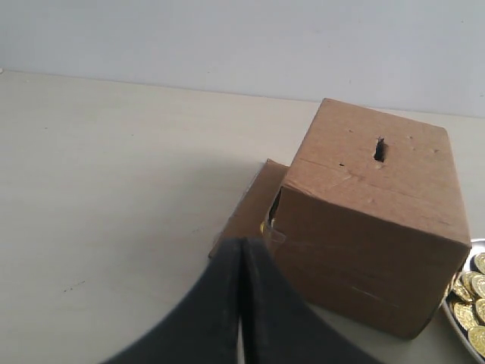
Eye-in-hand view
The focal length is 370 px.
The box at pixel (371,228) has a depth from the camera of 269 mm.
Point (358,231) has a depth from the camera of 273 mm.
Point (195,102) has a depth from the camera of 637 mm.
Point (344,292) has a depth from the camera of 305 mm.
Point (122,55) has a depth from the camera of 641 mm.
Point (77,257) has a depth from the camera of 342 mm.
